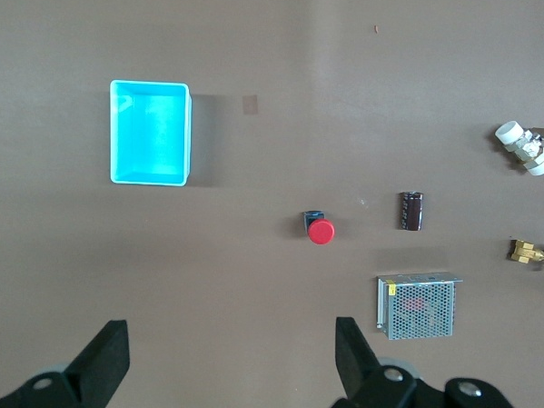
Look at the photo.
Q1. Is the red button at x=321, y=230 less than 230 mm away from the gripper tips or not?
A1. No

